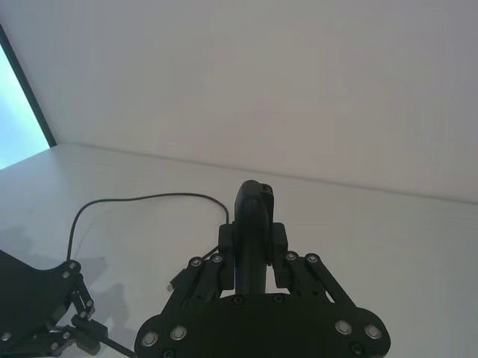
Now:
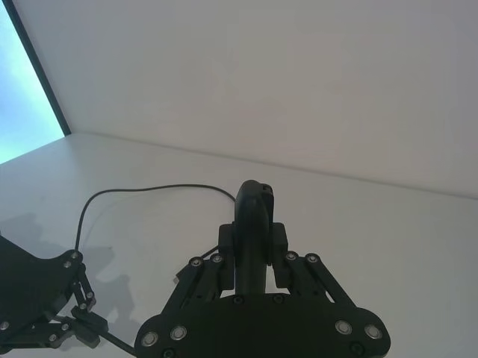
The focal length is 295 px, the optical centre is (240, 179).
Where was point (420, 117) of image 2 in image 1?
[398, 125]
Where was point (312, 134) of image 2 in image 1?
[298, 142]
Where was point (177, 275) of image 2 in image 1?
[171, 282]
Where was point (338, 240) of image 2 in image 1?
[326, 243]
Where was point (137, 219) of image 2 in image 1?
[129, 229]
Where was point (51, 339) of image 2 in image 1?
[53, 348]
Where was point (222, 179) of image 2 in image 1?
[212, 187]
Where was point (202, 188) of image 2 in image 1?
[193, 196]
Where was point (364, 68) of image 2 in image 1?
[346, 80]
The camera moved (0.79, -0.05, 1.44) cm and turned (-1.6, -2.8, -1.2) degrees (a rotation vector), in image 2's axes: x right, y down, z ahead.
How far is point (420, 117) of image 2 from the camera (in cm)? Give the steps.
In image 1: (398, 125)
Lens distortion: small
With the camera's turn undone = (398, 125) rotated by (1.6, 2.8, 1.2) degrees = (419, 118)
Parallax in x = 419 - 420 = -1 px, too small to triangulate
Depth ~ 45.5 cm
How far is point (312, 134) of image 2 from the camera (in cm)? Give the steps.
In image 1: (298, 142)
Lens distortion: small
With the camera's turn undone = (298, 142) rotated by (1.6, 2.8, 1.2) degrees = (314, 135)
Parallax in x = 314 - 312 = 2 px, too small to triangulate
Depth ~ 55.3 cm
